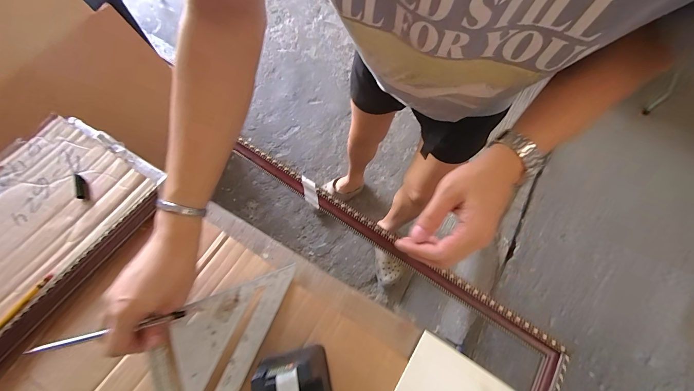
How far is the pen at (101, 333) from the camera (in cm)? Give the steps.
Edges: (22, 353), (185, 312)
Actual size across the view ~ 17.3 cm
Size in pixels = sqrt((185 - 22)**2 + (353 - 312)**2) = 168 px
Focal length ~ 290 px
Distance = focal length * actual size / size in pixels = 290 * 17.3 / 168 = 29.9 cm
